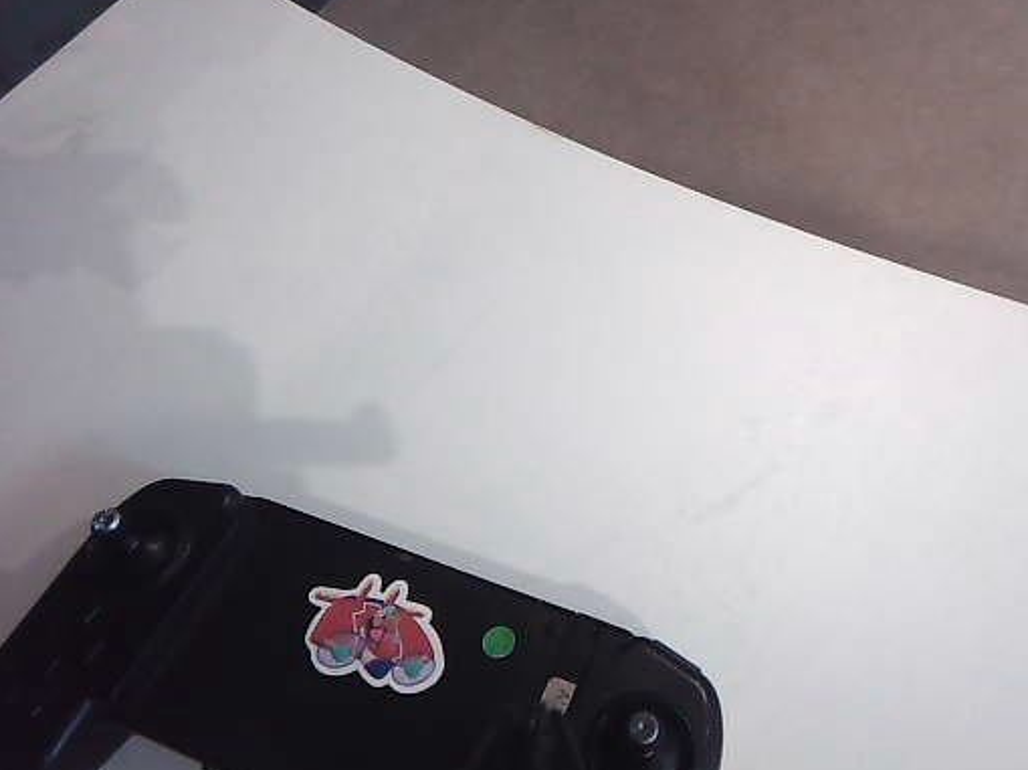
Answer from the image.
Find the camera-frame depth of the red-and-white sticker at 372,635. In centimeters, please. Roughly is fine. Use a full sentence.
The range from the camera to the red-and-white sticker at 372,635 is 29 cm.
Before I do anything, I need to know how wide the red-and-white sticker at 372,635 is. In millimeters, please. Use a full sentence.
Side to side, the width of the red-and-white sticker at 372,635 is about 30 mm.
